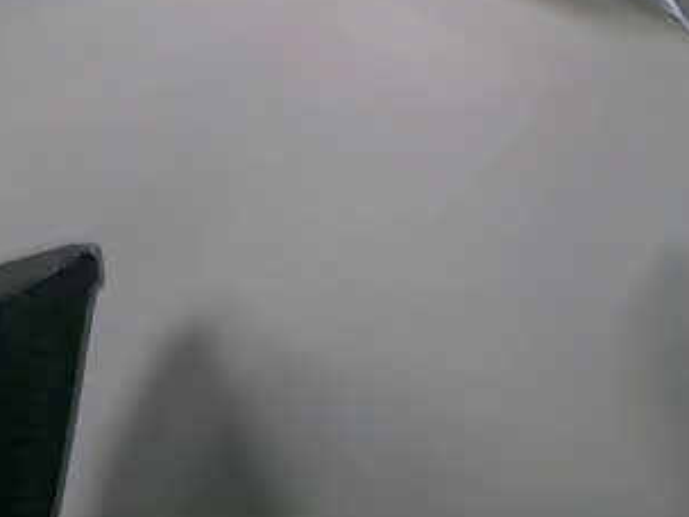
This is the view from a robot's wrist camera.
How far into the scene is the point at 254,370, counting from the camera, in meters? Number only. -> 0.111
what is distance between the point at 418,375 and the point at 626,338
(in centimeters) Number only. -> 2.5
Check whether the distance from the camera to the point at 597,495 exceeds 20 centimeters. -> no
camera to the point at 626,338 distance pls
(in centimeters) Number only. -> 10.8
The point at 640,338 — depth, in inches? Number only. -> 4.2
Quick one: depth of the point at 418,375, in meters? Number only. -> 0.108
